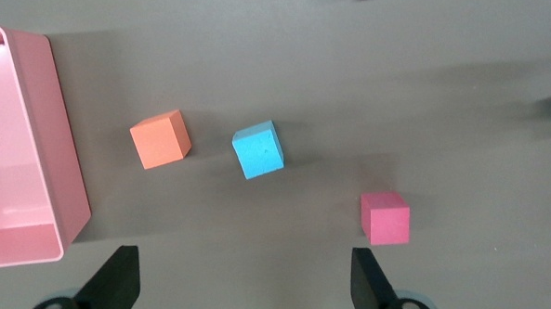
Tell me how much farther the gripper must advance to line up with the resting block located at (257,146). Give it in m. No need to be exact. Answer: 0.34 m.
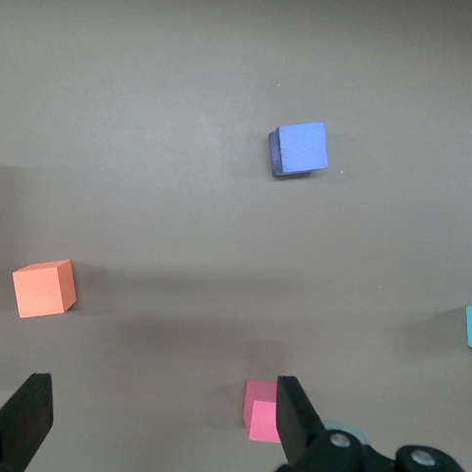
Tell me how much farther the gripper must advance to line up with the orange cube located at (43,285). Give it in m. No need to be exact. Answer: 0.33 m.
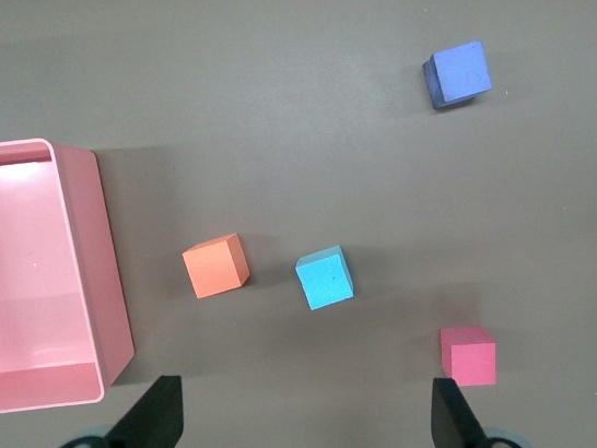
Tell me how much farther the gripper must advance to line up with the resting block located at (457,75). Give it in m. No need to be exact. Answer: 0.35 m.
